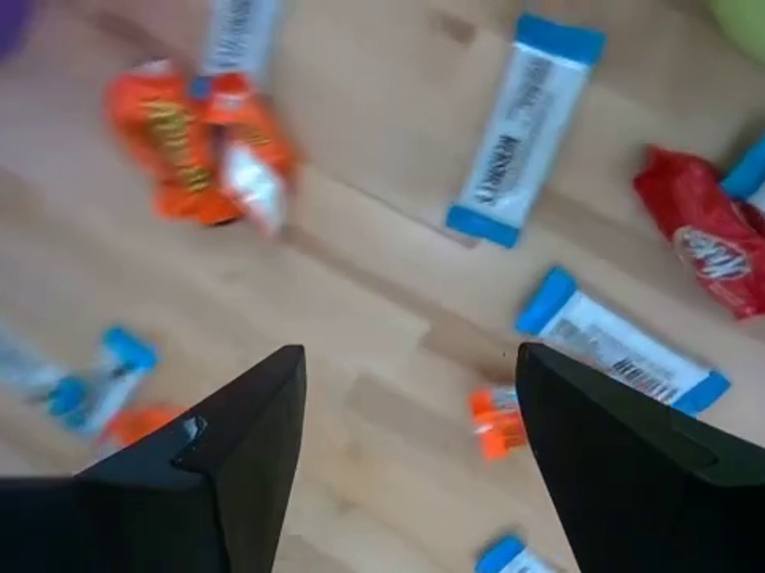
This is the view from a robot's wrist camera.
Input: Between the red candy @ (722,237) and the orange wrapper @ (163,134), which sits closer to the tool tip?
Output: red candy
